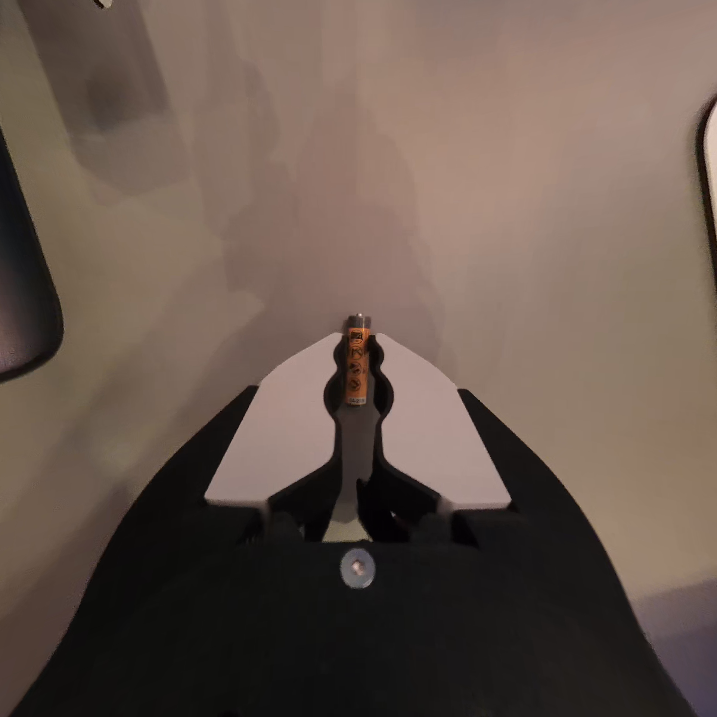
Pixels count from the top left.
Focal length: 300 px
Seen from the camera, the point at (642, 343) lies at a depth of 6.1 inches.
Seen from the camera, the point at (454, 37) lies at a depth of 5.3 inches.
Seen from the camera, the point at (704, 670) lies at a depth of 7.0 inches.
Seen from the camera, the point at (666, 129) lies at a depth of 5.6 inches.
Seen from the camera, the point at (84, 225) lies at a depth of 5.3 inches.
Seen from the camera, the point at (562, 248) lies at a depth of 5.8 inches.
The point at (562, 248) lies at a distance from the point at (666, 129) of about 2.9 inches.
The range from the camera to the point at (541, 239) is 5.8 inches.
